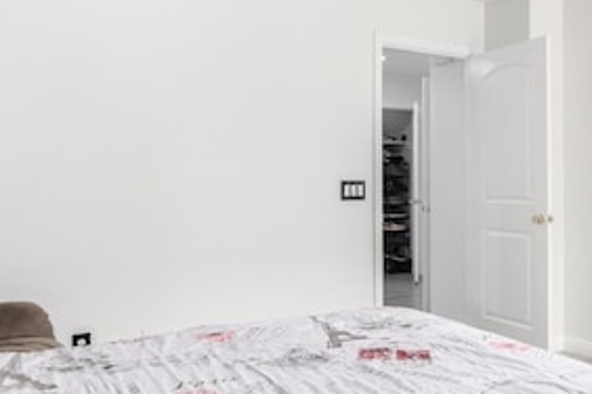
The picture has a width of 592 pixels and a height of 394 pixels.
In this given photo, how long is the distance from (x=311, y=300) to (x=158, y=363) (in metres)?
1.83

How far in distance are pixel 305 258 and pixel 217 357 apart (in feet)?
5.69

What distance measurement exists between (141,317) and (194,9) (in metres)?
1.58

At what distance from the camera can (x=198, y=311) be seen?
3.30 m

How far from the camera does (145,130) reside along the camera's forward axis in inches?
125

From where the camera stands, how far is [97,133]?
10.2 ft

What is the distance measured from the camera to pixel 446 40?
3.98 meters

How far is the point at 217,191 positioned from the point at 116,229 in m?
0.52

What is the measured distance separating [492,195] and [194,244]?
1.93 m

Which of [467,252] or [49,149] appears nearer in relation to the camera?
[49,149]

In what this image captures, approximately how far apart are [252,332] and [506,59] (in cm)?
256

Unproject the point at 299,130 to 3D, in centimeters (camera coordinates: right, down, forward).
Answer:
(4, -38, 352)

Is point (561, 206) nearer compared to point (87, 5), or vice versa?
point (87, 5)

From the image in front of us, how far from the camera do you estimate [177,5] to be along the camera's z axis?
325cm

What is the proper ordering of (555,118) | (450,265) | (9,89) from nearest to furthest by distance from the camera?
(9,89)
(555,118)
(450,265)

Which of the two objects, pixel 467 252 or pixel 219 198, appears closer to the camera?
pixel 219 198

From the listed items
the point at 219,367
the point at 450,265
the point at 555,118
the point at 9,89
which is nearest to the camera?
the point at 219,367

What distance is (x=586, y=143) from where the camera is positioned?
12.4ft

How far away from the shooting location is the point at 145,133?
3185 millimetres

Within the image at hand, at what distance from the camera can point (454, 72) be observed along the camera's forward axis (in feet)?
14.8

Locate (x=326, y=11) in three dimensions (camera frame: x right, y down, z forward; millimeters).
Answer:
(193, -1091, 3580)

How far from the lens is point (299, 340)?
1977mm

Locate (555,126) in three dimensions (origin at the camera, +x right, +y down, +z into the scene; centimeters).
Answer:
(175, -47, 393)
